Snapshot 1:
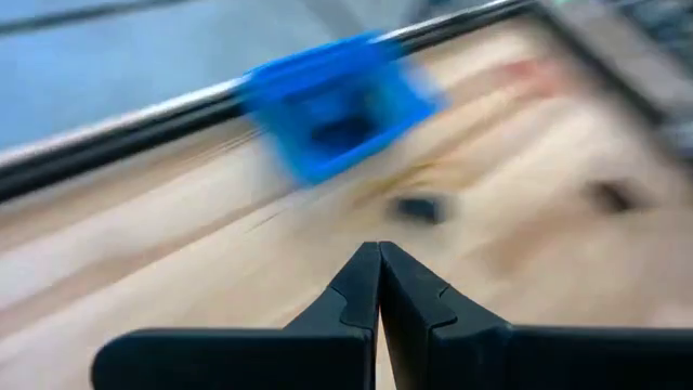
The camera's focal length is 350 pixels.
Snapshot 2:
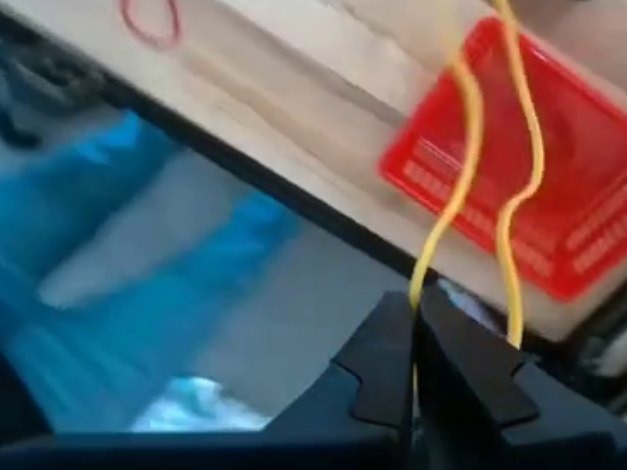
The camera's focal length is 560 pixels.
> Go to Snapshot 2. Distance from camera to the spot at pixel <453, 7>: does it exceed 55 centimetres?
No
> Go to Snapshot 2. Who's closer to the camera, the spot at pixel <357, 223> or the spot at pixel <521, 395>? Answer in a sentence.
Of the spot at pixel <357, 223> and the spot at pixel <521, 395>, nearest the camera position is the spot at pixel <521, 395>.
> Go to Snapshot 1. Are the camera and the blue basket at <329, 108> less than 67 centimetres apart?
Yes
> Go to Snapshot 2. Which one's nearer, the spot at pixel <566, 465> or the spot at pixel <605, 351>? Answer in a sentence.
When the spot at pixel <566, 465> and the spot at pixel <605, 351> are compared by distance to the camera, the closer is the spot at pixel <566, 465>.
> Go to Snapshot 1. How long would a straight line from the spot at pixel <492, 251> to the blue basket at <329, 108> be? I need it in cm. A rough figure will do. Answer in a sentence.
The segment joining the spot at pixel <492, 251> and the blue basket at <329, 108> has a length of 22 centimetres.
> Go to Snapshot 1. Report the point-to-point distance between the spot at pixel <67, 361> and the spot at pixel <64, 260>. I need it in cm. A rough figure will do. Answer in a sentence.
In the real scene, the spot at pixel <67, 361> and the spot at pixel <64, 260> are separated by 7 centimetres, point to point.
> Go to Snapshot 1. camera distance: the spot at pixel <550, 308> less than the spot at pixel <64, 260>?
No
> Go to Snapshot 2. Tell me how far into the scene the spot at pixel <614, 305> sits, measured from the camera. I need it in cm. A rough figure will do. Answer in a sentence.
The camera is separated from the spot at pixel <614, 305> by 37 centimetres.
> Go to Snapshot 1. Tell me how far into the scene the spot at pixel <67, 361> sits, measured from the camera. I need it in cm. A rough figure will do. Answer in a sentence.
The spot at pixel <67, 361> has a depth from the camera of 23 centimetres.
